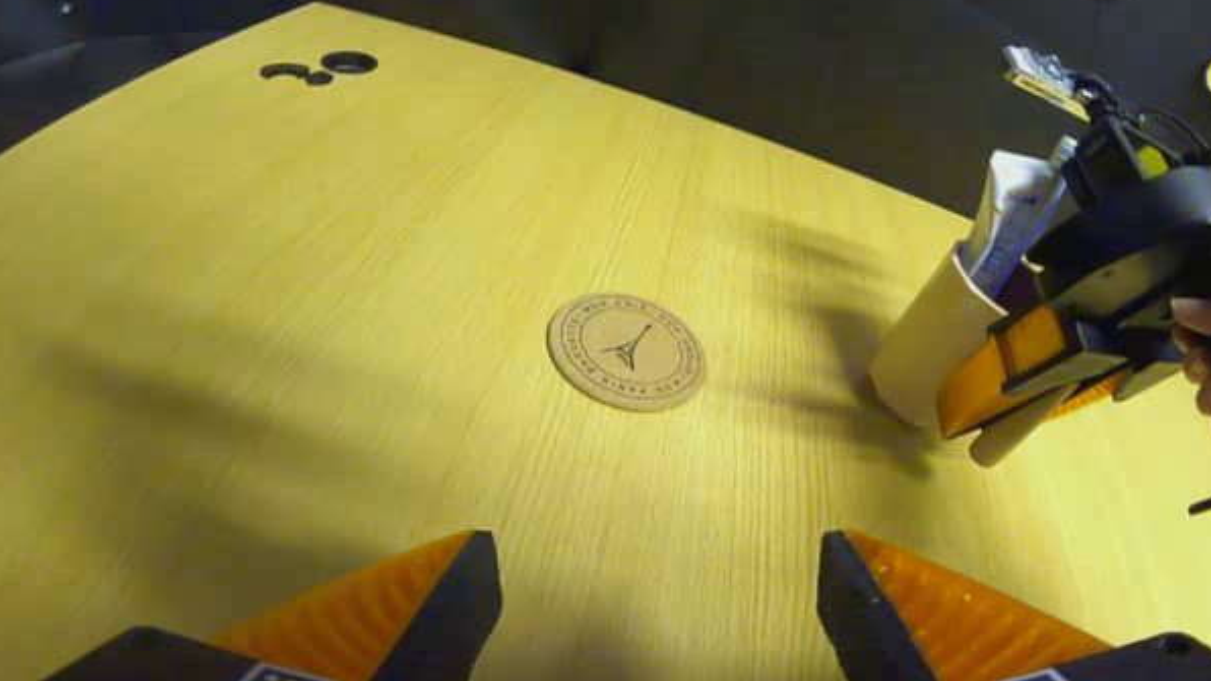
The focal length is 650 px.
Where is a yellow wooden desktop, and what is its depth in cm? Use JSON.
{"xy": [226, 324], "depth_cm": 25.7}
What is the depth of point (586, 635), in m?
0.207
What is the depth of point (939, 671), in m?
0.082
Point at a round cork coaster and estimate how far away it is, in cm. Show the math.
Pixel: (628, 350)
Edge pixels: (549, 352), (704, 352)
Size in the image = 704 - 549 = 155 px
Actual size ≈ 8.6 cm
Distance from the camera = focal length · actual size / size in the image = 650 · 8.6 / 155 = 36.1 cm
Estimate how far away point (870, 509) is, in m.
0.303
